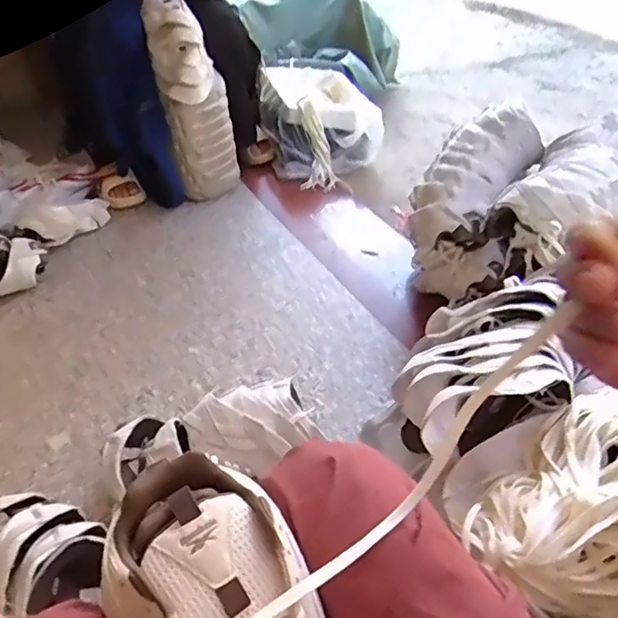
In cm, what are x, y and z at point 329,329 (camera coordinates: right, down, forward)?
(4.2, 4.2, 116.8)

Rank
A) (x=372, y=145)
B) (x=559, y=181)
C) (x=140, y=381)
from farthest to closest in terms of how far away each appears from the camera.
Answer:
(x=372, y=145) → (x=140, y=381) → (x=559, y=181)

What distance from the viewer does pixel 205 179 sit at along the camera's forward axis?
147.8 centimetres

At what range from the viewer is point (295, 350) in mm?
1129

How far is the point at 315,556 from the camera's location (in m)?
0.403

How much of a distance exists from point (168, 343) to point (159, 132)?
551 mm

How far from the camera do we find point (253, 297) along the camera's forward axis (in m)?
1.243

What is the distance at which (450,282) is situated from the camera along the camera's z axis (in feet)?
3.581

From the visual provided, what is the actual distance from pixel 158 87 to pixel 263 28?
0.784 m

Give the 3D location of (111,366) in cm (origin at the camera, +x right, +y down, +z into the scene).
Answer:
(-37.4, 11.0, 110.1)

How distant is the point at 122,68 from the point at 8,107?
0.903m

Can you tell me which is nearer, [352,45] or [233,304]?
[233,304]

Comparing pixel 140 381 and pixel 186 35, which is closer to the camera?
pixel 140 381

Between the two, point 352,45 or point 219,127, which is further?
point 352,45

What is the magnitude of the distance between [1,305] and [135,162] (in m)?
0.459

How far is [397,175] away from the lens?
6.259 ft

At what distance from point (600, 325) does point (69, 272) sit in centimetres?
125.9

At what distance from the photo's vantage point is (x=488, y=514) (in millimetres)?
611

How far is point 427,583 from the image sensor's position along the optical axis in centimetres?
37.3

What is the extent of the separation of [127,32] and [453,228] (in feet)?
2.748

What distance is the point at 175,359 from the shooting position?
1.109m

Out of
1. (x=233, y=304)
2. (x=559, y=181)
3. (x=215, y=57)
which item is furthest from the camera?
(x=215, y=57)

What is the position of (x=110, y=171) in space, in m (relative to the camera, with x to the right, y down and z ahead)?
(-0.520, -0.361, 1.515)
